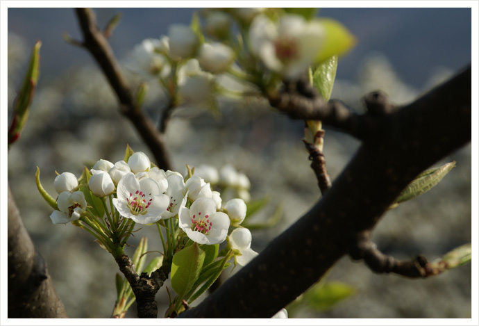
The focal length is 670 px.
The larger object between the green leaf located at (24, 96) and the white flower cluster located at (158, 201) turns out to be the white flower cluster.
The white blossom located at (286, 43) is roughly 0.028 metres across.
Relative to the camera, the thick dark branch located at (347, 204) sits at a depth of 0.312 metres.
In the depth comparison of the white flower cluster located at (158, 201) and the white blossom located at (286, 43), the closer one is the white blossom.
